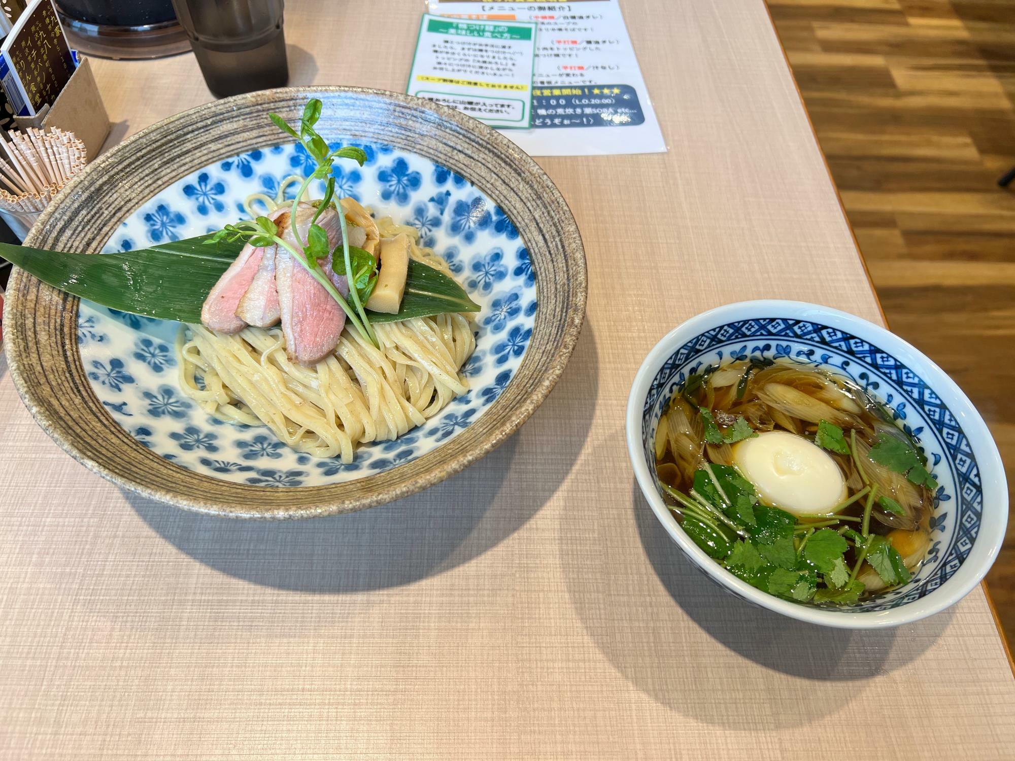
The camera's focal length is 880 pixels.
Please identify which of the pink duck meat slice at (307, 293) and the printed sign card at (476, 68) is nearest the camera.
pink duck meat slice
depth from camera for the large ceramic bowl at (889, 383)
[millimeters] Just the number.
370
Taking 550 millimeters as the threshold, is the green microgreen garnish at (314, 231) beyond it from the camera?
no
